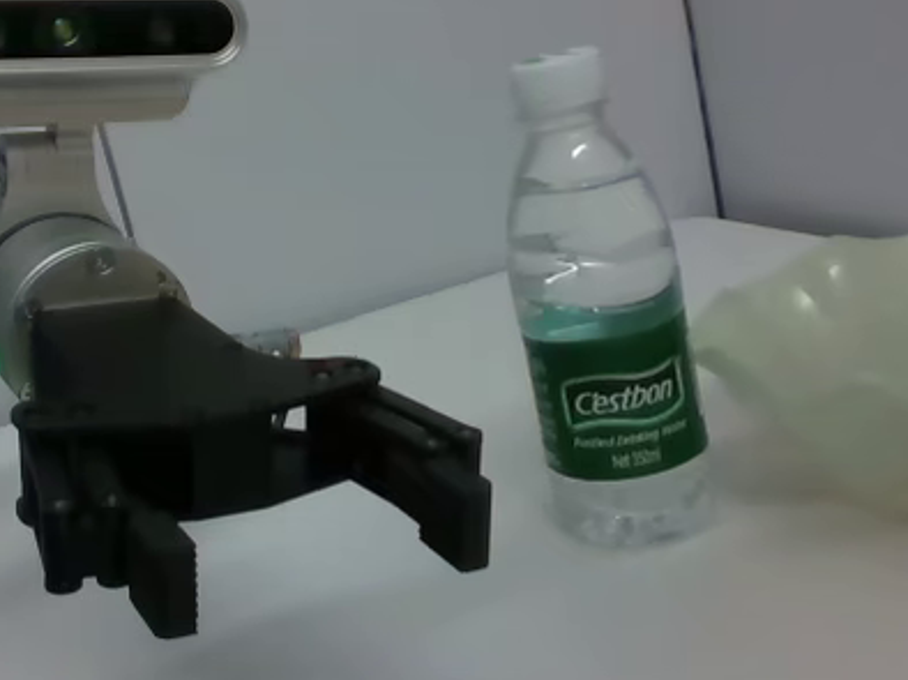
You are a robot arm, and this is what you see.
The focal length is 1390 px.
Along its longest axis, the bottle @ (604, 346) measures 176 mm.
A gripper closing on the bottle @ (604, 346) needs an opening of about 58 mm.
